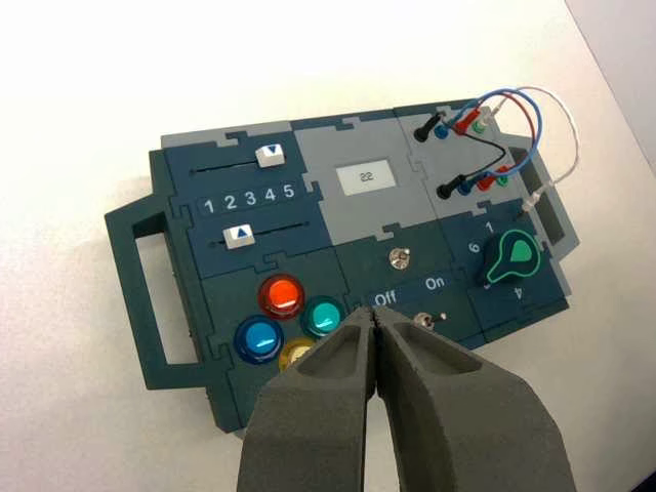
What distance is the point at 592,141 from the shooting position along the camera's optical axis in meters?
0.60

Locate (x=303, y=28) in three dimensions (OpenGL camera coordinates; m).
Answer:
(-0.026, 0.245, -0.500)

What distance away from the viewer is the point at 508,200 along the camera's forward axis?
407mm

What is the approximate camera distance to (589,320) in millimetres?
509

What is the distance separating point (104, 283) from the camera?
360mm

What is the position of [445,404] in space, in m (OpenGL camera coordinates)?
(0.020, -0.027, -0.075)

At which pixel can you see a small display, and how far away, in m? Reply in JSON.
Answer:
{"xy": [377, 176], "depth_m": 0.371}

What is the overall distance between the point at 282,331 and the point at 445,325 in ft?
0.43

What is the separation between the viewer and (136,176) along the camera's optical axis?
1.291 feet

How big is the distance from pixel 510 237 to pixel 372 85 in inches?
9.72

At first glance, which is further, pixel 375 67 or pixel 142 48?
pixel 375 67

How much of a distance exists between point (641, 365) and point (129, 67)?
64.8cm

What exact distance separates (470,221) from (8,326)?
0.37 m

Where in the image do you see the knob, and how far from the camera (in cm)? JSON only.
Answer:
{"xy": [513, 257], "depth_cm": 36.2}

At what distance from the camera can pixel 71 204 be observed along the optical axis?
1.214 ft

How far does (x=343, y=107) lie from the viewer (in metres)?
0.48

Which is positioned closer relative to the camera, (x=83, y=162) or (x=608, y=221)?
(x=83, y=162)

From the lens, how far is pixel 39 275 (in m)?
0.35

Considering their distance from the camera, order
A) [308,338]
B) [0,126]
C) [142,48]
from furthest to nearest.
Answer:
[142,48]
[0,126]
[308,338]
